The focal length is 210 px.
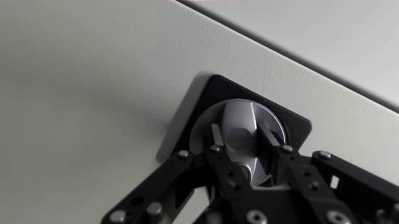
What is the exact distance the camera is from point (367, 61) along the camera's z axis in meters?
0.17

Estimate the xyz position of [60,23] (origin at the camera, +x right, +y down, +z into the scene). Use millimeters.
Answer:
(-107, -70, 168)

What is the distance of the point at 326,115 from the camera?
0.572 ft

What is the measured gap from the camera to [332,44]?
16.6 cm

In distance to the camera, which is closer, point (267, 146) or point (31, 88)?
point (267, 146)

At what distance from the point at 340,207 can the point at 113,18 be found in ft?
0.60

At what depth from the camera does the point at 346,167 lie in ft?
0.36

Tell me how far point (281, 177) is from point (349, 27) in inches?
5.16

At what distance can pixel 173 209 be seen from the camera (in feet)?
0.34

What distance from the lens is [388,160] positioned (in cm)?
17.3

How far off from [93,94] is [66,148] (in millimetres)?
53

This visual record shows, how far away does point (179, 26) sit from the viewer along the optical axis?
171mm

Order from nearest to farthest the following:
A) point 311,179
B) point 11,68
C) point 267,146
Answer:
1. point 311,179
2. point 267,146
3. point 11,68

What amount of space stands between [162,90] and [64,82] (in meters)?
0.08

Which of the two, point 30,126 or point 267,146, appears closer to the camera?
point 267,146

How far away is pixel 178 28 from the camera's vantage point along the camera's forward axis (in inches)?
6.76

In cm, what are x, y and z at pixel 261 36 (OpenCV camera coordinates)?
(5.2, -6.0, 17.0)
